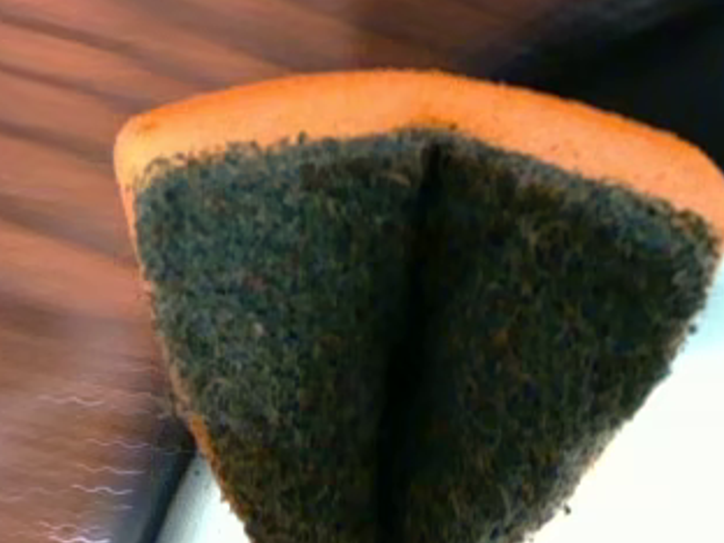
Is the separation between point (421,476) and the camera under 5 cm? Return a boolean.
False
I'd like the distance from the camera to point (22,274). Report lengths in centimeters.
15.3 cm.
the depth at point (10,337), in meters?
0.153 m.
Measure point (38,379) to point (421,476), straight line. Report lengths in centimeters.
10.9 cm.
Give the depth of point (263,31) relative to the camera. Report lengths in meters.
0.153 m.
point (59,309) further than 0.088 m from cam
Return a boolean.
True
